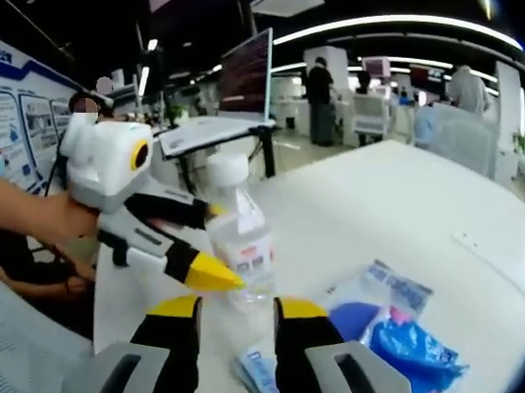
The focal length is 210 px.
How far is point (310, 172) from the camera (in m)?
0.54
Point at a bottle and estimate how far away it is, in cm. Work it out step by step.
Location: (238, 232)
Opposite edges: (210, 236), (265, 220)
Apparent size = √((265 - 210)² + (236 - 220)²) = 57 px
Actual size ≈ 4.8 cm
Depth = focal length × actual size / apparent size = 210 × 4.8 / 57 = 17.7 cm
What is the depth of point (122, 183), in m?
0.15
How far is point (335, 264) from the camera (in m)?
0.26
